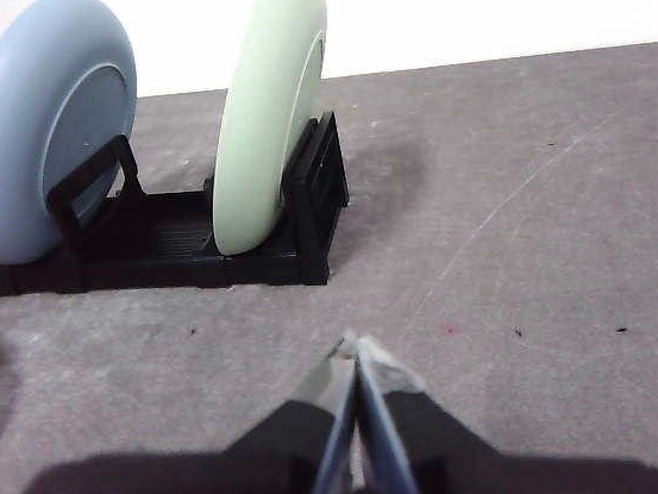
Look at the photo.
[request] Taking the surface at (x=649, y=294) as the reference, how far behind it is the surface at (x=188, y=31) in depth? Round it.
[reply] 18 inches.
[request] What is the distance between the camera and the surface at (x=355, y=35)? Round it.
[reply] 28 inches.
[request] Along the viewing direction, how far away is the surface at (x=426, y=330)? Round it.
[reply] 12 inches.
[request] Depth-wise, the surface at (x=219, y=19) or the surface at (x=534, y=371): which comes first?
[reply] The surface at (x=534, y=371).
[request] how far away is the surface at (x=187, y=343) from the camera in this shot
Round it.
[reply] 13 inches.
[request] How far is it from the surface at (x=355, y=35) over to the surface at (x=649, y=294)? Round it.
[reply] 21 inches.
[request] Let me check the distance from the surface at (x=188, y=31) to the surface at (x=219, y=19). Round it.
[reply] 2 inches.
